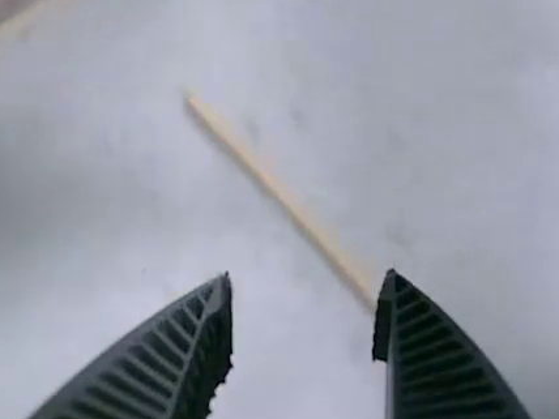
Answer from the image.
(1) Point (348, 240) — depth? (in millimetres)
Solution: 213 mm
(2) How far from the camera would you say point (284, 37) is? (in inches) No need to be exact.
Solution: 8 in
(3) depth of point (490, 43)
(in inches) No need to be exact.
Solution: 8 in
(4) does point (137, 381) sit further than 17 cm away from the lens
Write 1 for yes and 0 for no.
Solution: 0
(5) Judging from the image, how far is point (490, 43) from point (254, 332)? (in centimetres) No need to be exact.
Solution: 13 cm
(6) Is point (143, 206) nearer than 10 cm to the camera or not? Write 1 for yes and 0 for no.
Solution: 0
